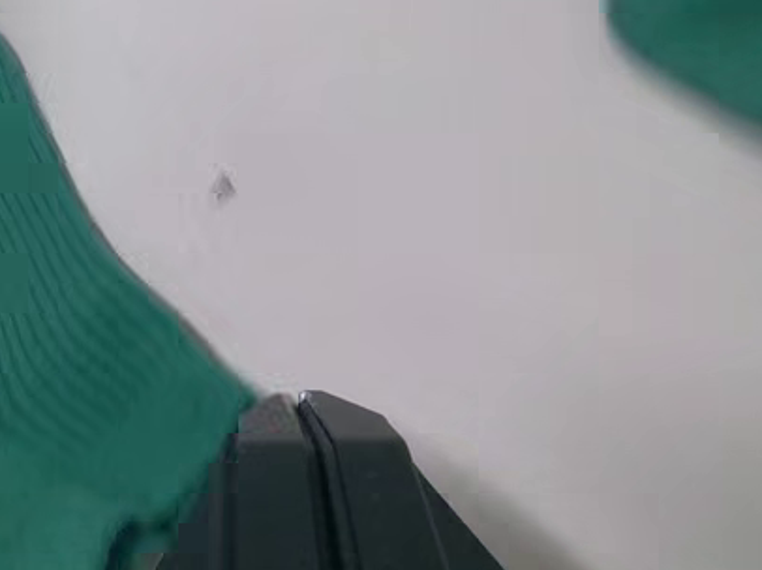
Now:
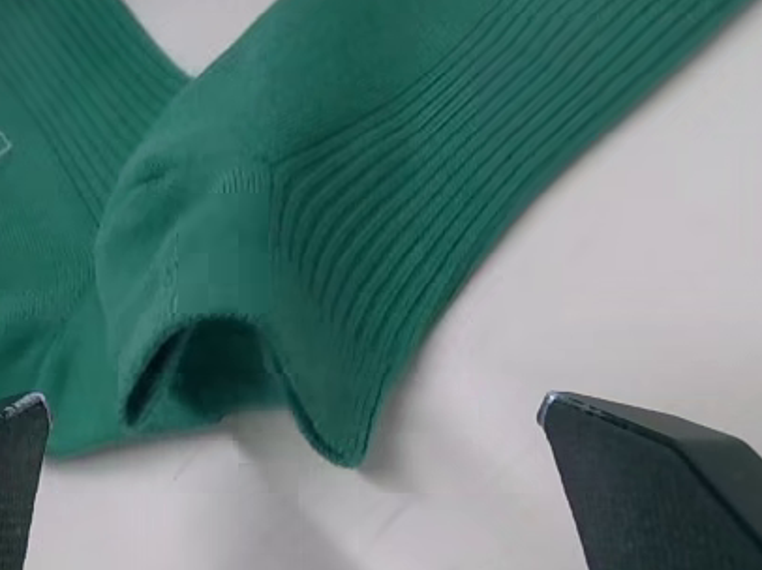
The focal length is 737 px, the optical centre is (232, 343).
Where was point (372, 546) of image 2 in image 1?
out of view
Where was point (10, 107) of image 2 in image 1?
out of view
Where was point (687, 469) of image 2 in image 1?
on the gripper
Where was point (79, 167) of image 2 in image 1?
out of view
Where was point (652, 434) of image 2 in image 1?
on the gripper
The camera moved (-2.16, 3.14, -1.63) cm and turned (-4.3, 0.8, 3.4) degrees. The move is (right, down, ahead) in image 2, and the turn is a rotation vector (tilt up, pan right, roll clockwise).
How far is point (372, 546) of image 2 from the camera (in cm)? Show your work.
Same point in image 1: out of view, so can't triangulate
Estimated depth ≈ 13.1 cm
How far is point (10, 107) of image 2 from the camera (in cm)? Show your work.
Same point in image 1: out of view, so can't triangulate
Estimated depth ≈ 19.5 cm
